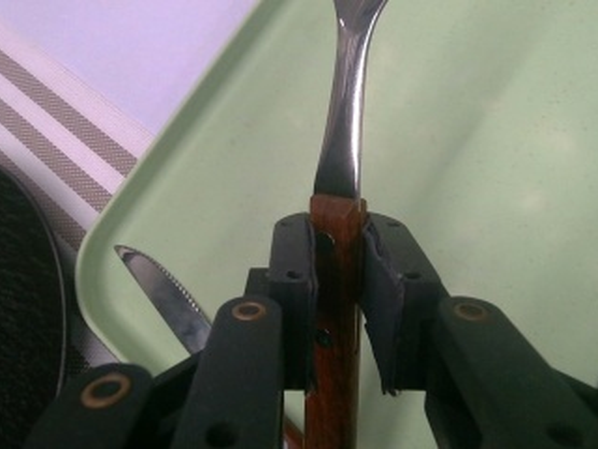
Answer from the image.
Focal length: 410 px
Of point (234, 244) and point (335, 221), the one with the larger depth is point (234, 244).
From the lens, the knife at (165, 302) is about 18.3 centimetres away.
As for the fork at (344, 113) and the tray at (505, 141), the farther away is the tray.
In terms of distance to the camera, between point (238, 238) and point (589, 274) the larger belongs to point (238, 238).
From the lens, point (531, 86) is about 16.3 centimetres away.
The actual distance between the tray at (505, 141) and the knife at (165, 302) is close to 16.0 centimetres.
